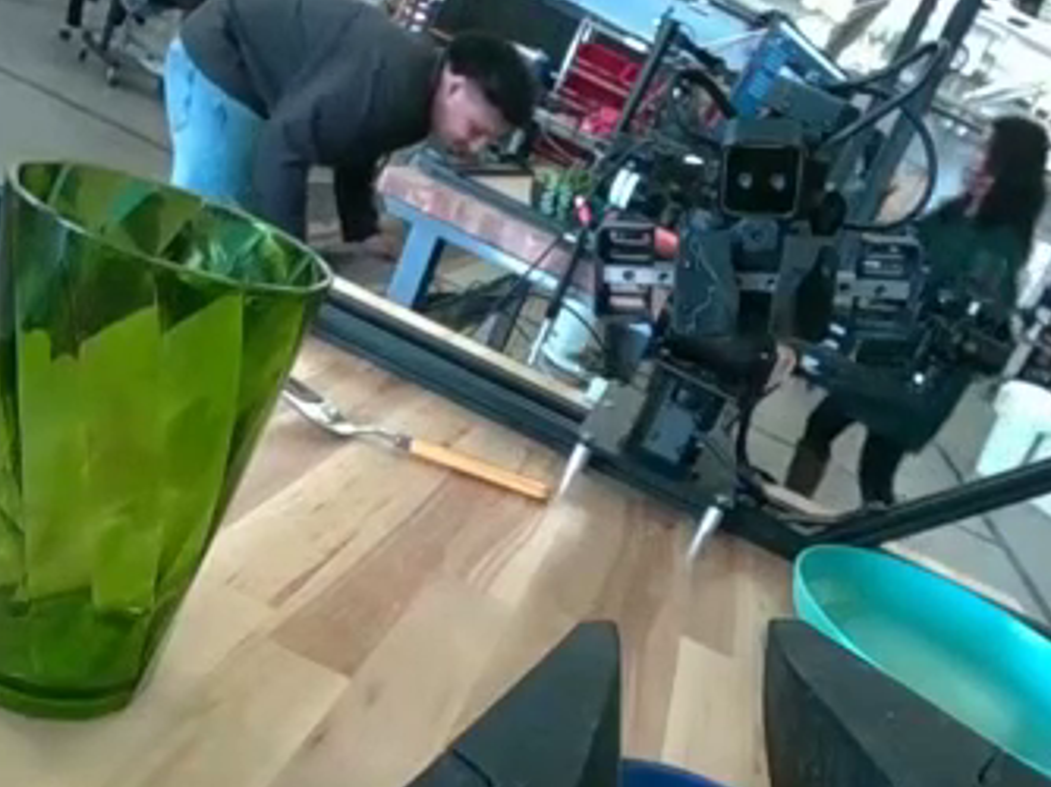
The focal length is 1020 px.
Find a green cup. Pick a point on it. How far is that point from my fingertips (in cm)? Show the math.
Where the fingertips would meet: pixel (706, 671), depth ≈ 11.0 cm
Green cup: pixel (152, 294), depth ≈ 26.7 cm
Forward = object depth - fingertip depth = 26.7 - 11.0 = 15.7 cm
Right of the fingertips ≈ -13.1 cm
Down from the fingertips ≈ -7.1 cm
Straight-line distance = √(forward² + right² + down²) = √(15.7² + (-13.1)² + (-7.1)²) = 21.6 cm
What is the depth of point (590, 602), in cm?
56.9
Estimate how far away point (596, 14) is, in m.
4.112
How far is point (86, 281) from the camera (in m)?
0.264
